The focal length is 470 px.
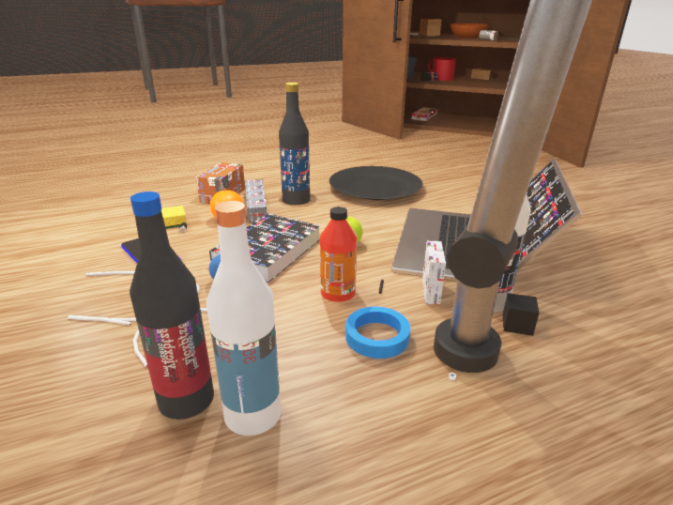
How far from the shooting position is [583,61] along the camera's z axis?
4.805 ft

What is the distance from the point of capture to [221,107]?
2.285m

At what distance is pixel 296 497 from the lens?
530 mm

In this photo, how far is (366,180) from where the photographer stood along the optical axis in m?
1.406

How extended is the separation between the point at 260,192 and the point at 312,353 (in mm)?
592

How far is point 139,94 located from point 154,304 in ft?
7.792

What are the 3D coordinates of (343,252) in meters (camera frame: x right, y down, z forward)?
(0.011, -0.001, 0.814)

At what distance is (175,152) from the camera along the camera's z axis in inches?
64.92

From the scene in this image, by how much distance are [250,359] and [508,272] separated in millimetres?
477

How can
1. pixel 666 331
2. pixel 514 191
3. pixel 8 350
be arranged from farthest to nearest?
1. pixel 666 331
2. pixel 8 350
3. pixel 514 191

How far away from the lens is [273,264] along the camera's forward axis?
92.2 centimetres

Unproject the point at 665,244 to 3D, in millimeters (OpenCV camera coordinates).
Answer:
(748, -18, 1070)

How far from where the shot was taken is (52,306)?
2.775 ft

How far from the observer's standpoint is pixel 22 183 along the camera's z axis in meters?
1.377

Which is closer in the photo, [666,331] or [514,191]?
[514,191]

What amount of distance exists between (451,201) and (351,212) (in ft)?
0.941

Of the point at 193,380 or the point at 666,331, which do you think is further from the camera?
the point at 666,331

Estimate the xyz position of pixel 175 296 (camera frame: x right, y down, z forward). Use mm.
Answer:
(-184, 50, 542)

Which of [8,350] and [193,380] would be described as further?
[8,350]

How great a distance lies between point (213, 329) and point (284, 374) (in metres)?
0.199

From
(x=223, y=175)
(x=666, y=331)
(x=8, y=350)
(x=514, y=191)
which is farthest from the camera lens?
(x=223, y=175)

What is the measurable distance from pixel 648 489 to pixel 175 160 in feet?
4.884

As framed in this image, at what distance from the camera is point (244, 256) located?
1.667 ft
